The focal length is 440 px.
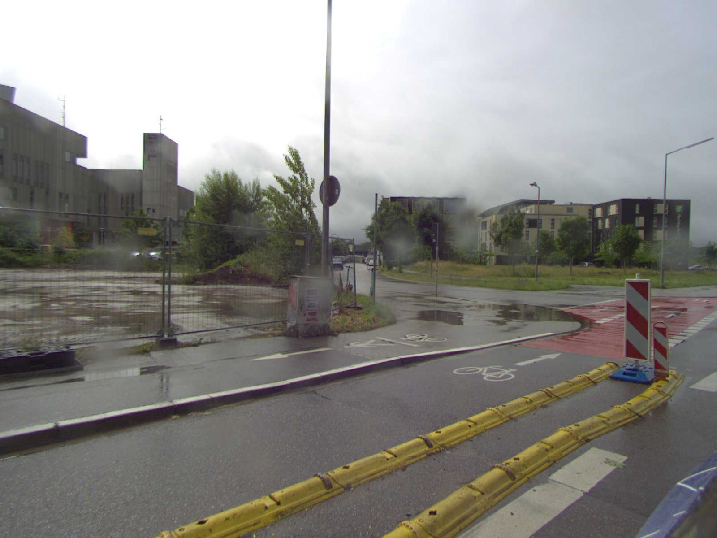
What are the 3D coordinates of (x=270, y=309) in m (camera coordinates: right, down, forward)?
(-1.79, 0.80, 9.00)

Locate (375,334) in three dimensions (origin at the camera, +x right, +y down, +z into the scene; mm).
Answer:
(323, 1248, 8930)

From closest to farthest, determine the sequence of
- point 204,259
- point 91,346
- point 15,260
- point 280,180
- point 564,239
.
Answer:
1. point 91,346
2. point 280,180
3. point 204,259
4. point 15,260
5. point 564,239

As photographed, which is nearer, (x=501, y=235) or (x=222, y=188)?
(x=222, y=188)

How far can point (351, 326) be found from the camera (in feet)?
29.9

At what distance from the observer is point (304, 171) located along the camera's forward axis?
793 inches

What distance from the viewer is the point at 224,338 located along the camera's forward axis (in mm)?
7930

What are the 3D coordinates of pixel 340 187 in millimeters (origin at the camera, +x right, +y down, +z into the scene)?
(-362, -1585, 8948)

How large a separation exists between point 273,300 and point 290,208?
12.3 metres

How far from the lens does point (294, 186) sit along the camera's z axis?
19985 millimetres

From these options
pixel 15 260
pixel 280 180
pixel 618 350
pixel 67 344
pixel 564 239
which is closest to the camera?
pixel 67 344

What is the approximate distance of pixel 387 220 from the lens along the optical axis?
4685 centimetres

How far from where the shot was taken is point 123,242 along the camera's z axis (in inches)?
1706

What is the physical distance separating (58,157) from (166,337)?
88.3 m

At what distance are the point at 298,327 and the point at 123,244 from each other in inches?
1633

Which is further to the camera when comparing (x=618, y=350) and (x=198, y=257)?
(x=198, y=257)

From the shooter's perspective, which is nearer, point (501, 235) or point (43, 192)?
point (501, 235)

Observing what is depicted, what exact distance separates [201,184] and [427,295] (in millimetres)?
26707

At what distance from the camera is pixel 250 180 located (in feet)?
128

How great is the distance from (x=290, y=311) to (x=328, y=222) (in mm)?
1858

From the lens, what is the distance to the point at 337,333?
835 cm

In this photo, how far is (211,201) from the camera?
118ft

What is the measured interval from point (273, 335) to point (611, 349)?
19.7ft
